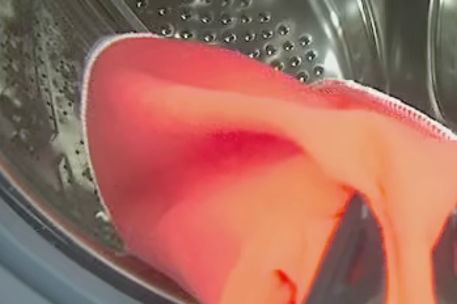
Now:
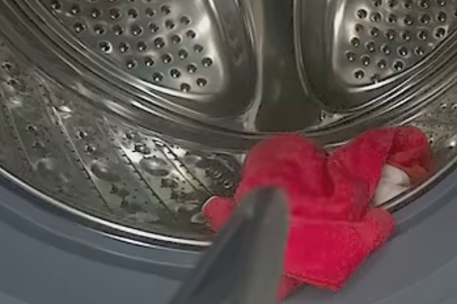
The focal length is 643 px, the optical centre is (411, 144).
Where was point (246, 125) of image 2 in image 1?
hidden
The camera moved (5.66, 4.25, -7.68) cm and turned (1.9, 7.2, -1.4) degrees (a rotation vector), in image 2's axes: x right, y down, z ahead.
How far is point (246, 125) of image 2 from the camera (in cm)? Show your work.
Same point in image 1: hidden, so can't triangulate
Depth ≈ 62.3 cm
